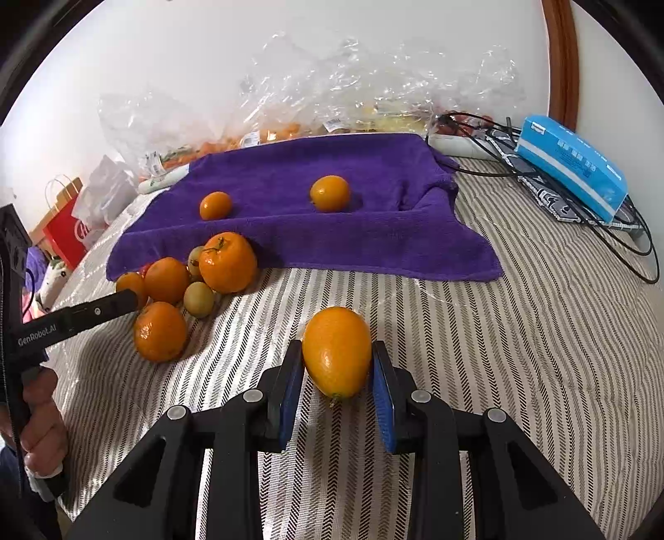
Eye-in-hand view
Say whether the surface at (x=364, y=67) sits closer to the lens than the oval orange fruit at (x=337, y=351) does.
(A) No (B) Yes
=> A
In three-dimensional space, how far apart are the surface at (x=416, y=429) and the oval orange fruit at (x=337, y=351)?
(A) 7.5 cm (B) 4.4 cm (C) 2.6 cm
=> B
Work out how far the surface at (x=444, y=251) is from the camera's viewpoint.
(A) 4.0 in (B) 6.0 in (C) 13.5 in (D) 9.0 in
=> B
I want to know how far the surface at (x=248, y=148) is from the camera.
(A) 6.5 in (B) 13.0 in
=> B
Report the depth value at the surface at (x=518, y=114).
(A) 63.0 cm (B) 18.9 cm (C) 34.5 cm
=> C
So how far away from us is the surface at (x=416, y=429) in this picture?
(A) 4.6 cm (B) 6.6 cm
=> B
